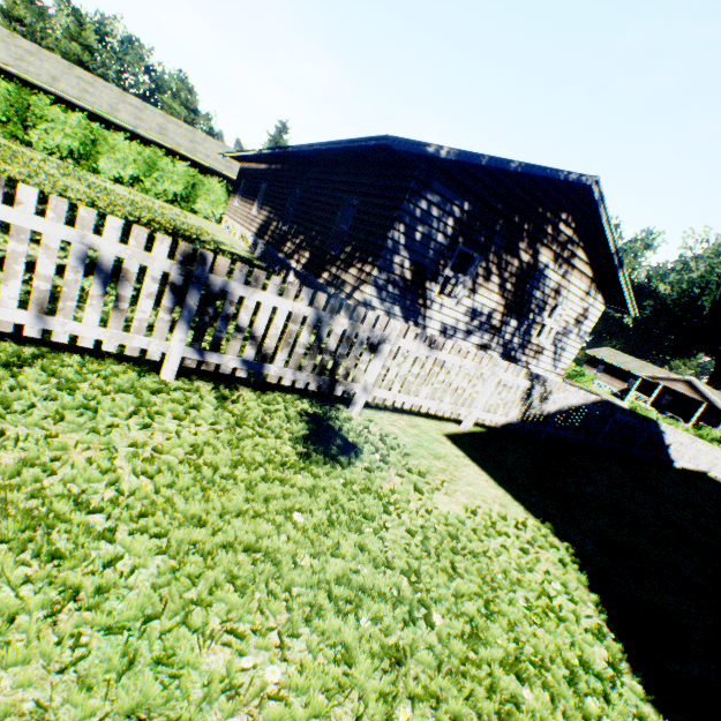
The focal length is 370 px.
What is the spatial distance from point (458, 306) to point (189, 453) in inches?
358

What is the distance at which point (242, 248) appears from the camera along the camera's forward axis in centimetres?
1854

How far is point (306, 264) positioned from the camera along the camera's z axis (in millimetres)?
12320

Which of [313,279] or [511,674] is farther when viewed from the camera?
[313,279]

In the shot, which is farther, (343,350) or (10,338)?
(343,350)

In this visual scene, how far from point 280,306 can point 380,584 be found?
286 cm

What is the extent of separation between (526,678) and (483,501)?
6.93ft

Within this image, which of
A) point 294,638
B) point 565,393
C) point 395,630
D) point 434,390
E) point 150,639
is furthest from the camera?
point 565,393

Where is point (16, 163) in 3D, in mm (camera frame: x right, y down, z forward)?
(-12493, -7165, 13396)

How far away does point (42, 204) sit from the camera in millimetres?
9051

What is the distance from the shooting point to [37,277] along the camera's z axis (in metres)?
3.09

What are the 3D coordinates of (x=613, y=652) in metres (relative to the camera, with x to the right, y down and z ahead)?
(1.98, 2.29, 2.89)

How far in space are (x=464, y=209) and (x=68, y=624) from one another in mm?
10046

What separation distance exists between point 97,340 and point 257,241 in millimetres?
14829

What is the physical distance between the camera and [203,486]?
2.67 meters

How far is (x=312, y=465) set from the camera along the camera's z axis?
3624 mm

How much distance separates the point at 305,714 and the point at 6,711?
44.6 inches

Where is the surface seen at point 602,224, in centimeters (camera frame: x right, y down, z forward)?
(737, -415, 1131)

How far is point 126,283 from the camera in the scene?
11.1 feet

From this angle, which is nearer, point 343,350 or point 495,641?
point 495,641

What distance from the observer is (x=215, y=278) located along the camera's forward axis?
12.1 feet

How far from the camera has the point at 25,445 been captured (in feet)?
8.00

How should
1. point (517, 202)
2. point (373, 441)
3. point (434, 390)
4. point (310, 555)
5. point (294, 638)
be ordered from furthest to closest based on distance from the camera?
point (517, 202), point (434, 390), point (373, 441), point (310, 555), point (294, 638)
